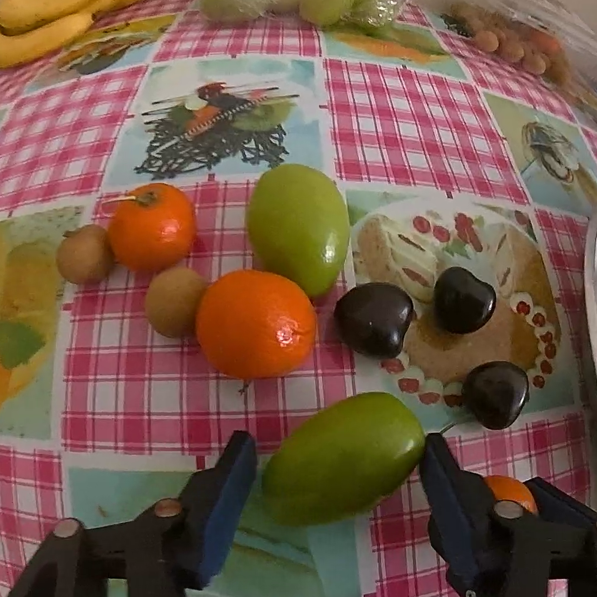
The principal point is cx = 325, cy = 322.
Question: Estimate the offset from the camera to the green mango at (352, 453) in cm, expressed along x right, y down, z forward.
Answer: (0.5, 3.2, 10.2)

